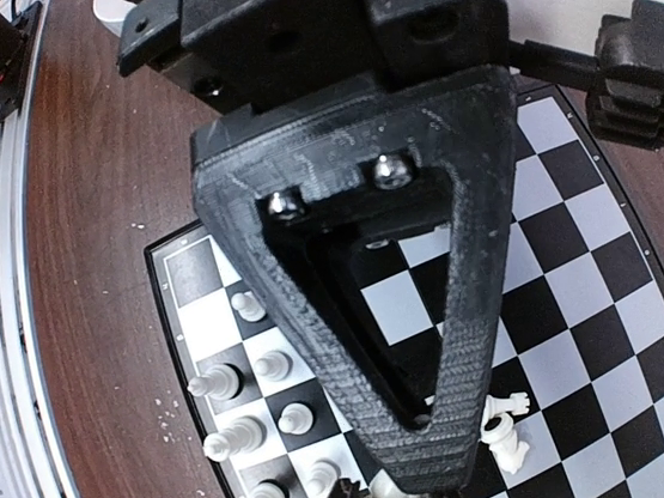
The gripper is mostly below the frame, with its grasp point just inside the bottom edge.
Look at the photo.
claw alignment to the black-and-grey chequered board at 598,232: right 11.5 centimeters / up 2.7 centimeters
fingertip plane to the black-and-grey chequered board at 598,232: 13.7 centimeters
